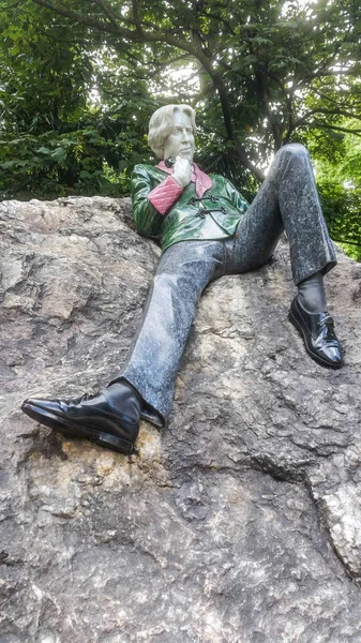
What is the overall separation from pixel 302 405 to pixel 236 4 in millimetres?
4333

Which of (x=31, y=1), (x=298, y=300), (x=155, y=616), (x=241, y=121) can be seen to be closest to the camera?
(x=155, y=616)

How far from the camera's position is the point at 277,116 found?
231 inches

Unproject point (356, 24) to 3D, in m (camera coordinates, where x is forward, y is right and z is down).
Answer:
(4.86, 1.61, -2.73)

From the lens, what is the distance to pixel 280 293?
2.91 meters

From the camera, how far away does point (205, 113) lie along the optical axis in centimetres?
606

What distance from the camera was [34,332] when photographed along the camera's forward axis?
2.59 meters

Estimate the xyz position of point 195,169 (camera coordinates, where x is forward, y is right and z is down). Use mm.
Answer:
(3592, 102, -1029)

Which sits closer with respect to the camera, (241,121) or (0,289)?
(0,289)

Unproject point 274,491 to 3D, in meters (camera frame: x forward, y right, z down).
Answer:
(1.93, 0.34, 0.62)

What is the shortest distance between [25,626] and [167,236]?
215 cm

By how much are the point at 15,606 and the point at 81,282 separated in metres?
1.76

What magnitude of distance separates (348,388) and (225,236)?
1140 mm

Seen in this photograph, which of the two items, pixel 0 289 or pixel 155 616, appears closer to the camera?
pixel 155 616

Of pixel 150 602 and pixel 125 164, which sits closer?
pixel 150 602

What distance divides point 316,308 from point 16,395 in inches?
54.9

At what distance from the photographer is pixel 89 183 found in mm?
5098

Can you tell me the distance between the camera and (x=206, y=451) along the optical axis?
79.4 inches

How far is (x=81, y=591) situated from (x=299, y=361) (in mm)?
1343

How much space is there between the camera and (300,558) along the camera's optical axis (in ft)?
5.61

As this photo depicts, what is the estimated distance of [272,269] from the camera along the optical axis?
3.11 meters

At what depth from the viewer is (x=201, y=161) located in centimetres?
573

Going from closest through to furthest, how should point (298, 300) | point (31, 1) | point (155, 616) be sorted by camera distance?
1. point (155, 616)
2. point (298, 300)
3. point (31, 1)
